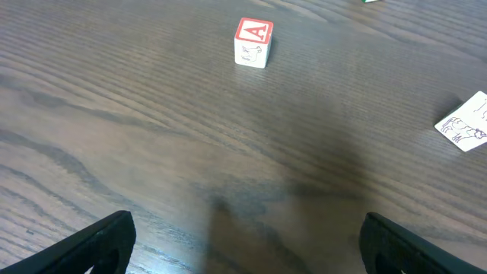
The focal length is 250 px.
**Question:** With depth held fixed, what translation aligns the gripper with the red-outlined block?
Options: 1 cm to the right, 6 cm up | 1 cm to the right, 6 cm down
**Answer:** 1 cm to the right, 6 cm up

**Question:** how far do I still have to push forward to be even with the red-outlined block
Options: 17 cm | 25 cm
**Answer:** 17 cm

